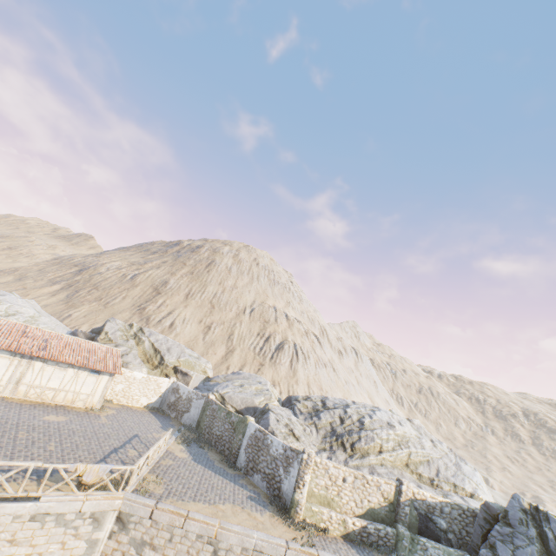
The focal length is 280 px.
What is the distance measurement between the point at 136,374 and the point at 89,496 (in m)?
16.9

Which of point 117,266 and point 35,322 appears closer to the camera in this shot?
point 35,322

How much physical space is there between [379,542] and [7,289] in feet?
245

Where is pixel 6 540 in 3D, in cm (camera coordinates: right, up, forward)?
(-938, -908, 961)

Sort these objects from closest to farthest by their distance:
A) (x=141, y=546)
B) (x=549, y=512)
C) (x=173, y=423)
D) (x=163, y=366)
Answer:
1. (x=141, y=546)
2. (x=549, y=512)
3. (x=173, y=423)
4. (x=163, y=366)

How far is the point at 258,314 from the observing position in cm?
6956

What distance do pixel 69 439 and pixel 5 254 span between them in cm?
9237

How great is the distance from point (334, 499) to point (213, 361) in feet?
122

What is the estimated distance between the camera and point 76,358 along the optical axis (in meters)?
21.2

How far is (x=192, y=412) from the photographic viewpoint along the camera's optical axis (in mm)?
25969

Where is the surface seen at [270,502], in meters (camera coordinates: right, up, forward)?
(-0.41, -12.60, 15.60)

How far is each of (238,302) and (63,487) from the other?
198ft

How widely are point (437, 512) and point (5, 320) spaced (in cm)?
3211

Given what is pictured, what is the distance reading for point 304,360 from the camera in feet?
192

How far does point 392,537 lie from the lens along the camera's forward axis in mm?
14875

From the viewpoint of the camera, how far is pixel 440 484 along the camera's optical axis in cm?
2073

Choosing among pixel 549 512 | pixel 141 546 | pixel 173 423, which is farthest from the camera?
pixel 173 423

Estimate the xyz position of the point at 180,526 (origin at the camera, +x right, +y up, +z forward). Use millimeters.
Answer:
(-4161, -10560, 11836)

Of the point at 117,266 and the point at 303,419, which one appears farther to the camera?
the point at 117,266

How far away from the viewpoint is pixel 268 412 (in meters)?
23.7

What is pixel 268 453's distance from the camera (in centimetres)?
1803

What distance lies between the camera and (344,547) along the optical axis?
1368 cm

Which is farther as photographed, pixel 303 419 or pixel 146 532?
pixel 303 419
